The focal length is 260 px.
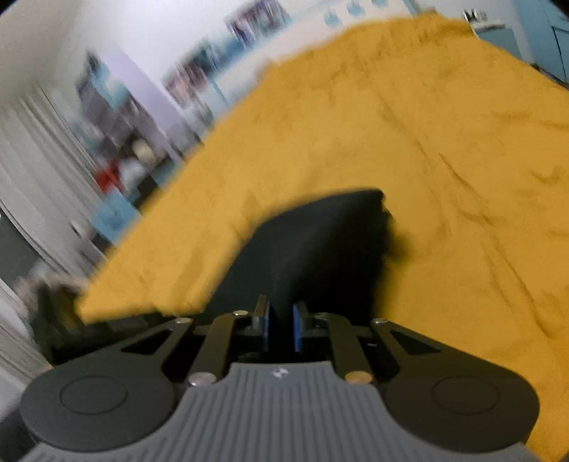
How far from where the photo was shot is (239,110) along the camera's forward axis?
4.393ft

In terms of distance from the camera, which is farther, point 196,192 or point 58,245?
point 58,245

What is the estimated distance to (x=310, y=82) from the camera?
3.521ft

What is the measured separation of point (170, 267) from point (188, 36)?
2029mm

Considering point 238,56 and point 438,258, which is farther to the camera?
point 238,56

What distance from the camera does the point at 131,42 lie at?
1.63 metres

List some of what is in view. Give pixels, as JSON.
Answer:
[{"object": "pants", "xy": [320, 249]}]

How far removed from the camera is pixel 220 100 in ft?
6.48

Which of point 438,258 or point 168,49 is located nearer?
point 438,258

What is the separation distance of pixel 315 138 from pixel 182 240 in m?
0.41

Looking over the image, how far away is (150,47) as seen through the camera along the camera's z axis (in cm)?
167.1

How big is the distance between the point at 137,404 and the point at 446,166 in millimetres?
321

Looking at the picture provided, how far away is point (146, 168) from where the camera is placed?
86.86 inches

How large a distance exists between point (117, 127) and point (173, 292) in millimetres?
2595

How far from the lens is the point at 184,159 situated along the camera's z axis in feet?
6.64

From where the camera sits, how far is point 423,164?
0.28 m

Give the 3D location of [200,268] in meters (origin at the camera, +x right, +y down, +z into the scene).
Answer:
(-0.145, 0.051, 0.454)

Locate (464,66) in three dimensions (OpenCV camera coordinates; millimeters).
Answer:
(425, -401, 408)
